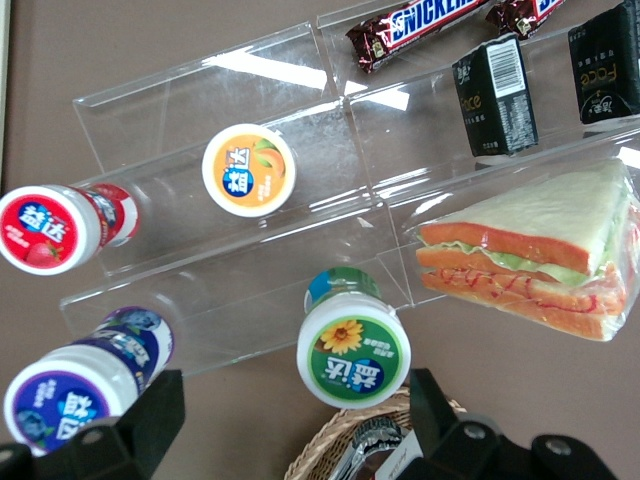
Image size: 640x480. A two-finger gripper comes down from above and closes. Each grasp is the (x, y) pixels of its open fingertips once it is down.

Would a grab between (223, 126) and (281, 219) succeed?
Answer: Yes

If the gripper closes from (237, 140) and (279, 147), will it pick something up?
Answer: No

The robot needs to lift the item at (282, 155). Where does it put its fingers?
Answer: [[254, 226], [259, 113]]

